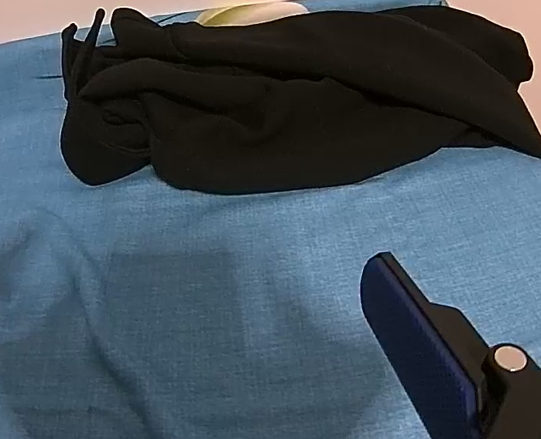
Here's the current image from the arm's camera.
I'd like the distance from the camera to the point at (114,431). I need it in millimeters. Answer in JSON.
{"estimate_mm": 187}

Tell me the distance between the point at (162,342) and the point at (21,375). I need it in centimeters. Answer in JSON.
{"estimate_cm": 7.2}

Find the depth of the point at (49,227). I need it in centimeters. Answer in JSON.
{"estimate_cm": 27.2}

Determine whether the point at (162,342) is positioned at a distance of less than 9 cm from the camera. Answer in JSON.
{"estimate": false}

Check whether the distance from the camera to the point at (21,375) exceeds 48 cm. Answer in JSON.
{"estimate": false}

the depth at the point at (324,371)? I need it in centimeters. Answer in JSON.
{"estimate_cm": 20.5}

